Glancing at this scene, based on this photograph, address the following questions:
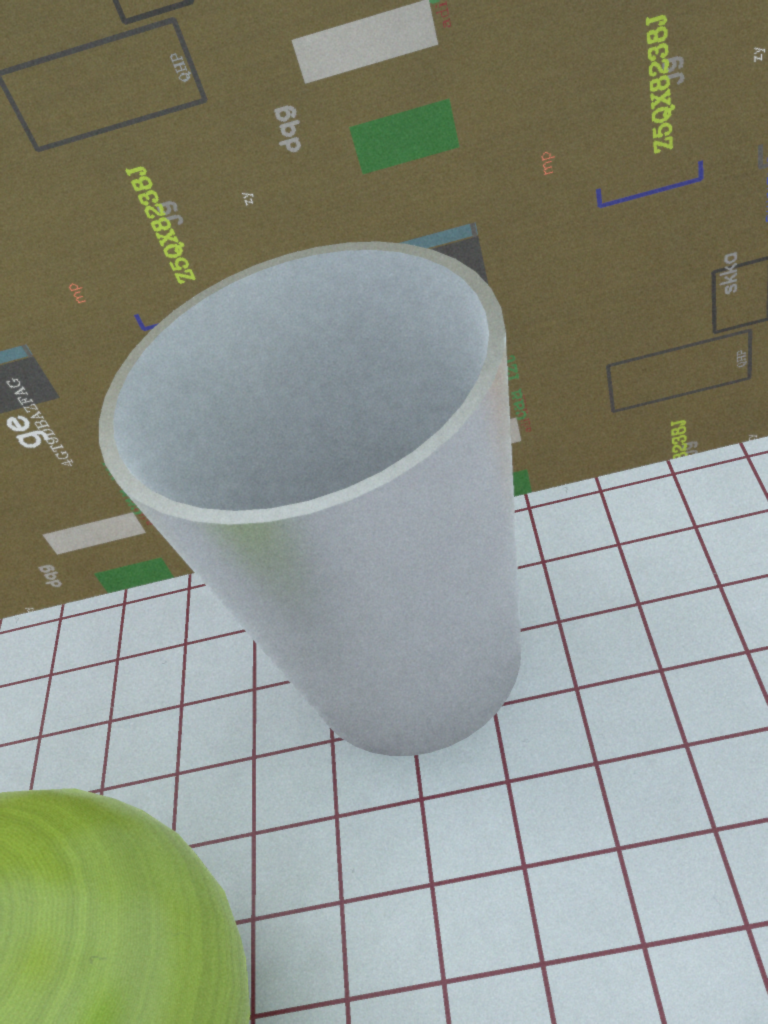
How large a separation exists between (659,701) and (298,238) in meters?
0.436

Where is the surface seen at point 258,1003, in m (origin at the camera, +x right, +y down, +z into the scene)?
(-0.027, 0.104, 0.214)

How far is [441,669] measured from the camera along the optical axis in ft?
0.708

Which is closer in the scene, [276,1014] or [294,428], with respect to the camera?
[276,1014]

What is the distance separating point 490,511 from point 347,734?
0.079 meters

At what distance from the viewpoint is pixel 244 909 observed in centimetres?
22.9

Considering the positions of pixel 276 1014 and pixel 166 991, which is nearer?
pixel 166 991

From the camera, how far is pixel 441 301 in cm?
21.0

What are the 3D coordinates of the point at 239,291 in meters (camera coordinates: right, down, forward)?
(-0.032, -0.048, 0.220)

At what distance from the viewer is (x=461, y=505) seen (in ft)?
0.600

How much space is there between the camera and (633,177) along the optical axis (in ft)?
1.947

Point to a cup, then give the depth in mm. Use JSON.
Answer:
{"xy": [320, 418], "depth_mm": 244}

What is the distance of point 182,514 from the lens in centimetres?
17.2

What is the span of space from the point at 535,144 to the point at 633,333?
0.516ft

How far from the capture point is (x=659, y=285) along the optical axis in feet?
2.130

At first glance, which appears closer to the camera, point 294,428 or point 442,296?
point 442,296

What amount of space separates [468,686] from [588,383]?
0.507 meters

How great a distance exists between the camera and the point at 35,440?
69.6 cm
